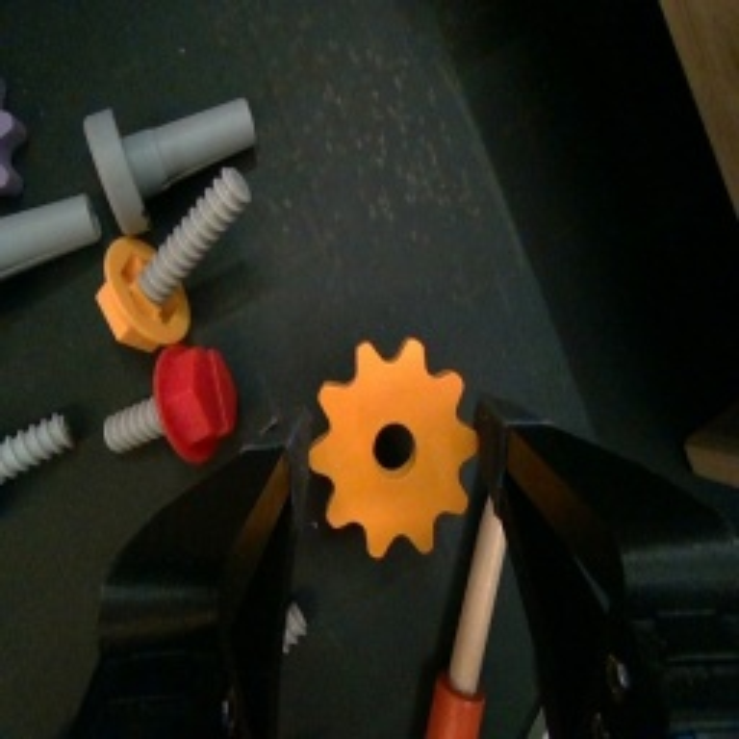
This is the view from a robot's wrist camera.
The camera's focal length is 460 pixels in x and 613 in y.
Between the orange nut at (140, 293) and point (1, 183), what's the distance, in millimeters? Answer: 56
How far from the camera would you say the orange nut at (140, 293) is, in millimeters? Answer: 164
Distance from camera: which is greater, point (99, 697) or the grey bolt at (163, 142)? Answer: grey bolt at (163, 142)
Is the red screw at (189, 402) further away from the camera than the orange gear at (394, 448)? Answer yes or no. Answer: No
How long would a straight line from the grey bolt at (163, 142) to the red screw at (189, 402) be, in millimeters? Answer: 71
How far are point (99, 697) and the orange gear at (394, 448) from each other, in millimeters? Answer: 122
